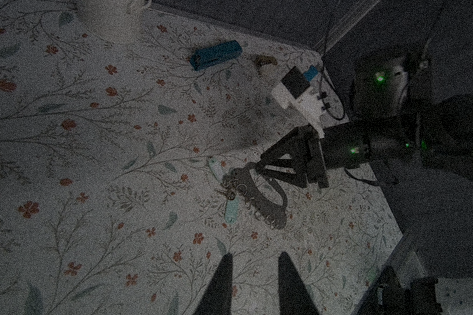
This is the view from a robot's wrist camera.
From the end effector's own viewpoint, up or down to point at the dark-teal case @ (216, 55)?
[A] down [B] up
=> [B] up
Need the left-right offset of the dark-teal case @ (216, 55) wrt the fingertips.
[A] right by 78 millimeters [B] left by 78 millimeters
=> [B] left by 78 millimeters
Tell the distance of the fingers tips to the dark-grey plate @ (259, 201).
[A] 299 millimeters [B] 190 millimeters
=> [A] 299 millimeters
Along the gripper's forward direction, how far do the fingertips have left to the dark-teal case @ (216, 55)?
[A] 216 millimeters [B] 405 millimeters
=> [B] 405 millimeters
